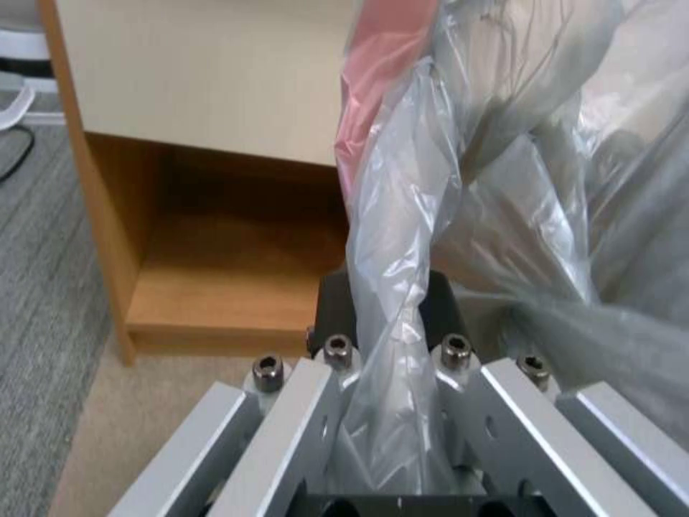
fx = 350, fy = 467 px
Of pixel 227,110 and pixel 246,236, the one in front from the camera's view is pixel 227,110.
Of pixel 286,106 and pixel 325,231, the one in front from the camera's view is pixel 286,106.
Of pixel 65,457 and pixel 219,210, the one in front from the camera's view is pixel 65,457.
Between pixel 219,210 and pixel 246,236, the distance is 7 centimetres.
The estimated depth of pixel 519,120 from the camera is 15 centimetres.
